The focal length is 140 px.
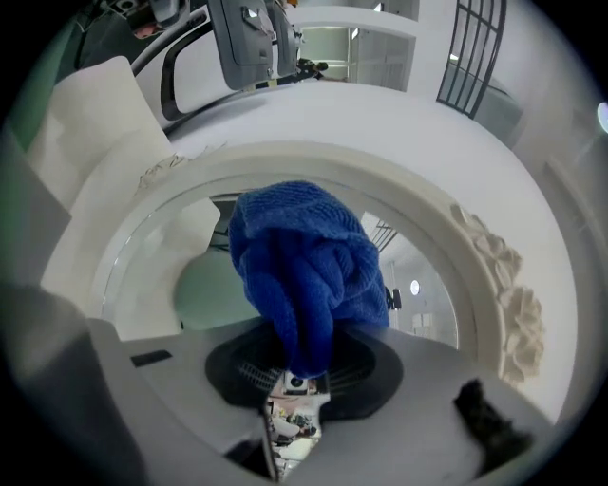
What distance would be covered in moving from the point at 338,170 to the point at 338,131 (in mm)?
199

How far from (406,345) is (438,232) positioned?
5.05 inches

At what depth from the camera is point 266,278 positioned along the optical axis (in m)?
0.08

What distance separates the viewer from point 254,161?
0.615ft

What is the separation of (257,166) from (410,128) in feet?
1.37

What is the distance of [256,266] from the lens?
8.5 centimetres

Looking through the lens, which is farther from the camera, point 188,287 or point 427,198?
point 188,287

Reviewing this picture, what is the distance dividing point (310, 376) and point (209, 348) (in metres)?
0.07

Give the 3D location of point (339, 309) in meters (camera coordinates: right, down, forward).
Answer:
(0.021, 0.043, 0.085)

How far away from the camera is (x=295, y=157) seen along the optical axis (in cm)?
17.2

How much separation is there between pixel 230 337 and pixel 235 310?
1.731 ft

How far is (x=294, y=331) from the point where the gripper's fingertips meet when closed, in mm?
32

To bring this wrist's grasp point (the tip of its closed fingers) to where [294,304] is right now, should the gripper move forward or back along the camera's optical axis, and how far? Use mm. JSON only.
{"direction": "back", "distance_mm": 27}

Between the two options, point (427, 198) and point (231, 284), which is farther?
point (231, 284)

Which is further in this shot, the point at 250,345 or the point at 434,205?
the point at 434,205

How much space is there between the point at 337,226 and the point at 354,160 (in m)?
0.12

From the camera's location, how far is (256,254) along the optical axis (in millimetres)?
86

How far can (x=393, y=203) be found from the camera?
0.487 ft

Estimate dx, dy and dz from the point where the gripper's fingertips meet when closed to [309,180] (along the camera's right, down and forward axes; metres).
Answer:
(0.010, -0.142, 0.090)

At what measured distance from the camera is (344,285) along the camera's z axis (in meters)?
0.08

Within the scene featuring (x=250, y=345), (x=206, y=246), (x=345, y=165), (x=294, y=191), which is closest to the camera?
(x=250, y=345)

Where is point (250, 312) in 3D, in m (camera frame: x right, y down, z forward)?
(-0.211, 0.262, 0.483)

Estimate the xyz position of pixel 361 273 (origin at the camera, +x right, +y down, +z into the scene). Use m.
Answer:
(0.033, 0.019, 0.082)

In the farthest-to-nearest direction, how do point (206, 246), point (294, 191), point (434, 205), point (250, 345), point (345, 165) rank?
point (206, 246) > point (345, 165) > point (434, 205) > point (294, 191) > point (250, 345)

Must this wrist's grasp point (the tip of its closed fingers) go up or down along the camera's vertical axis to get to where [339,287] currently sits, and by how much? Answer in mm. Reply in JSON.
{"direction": "up", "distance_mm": 28}

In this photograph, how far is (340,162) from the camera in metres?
0.16

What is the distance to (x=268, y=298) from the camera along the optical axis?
0.08 metres
